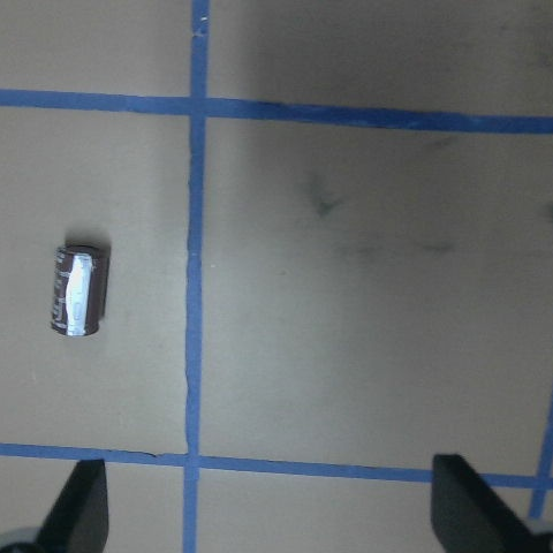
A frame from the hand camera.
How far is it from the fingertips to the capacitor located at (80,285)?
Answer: About 192 mm.
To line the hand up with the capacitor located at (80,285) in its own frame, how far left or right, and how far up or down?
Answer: Left 98 mm / up 37 mm.
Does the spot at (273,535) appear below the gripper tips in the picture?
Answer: Yes.
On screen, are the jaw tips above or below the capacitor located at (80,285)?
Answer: Below.
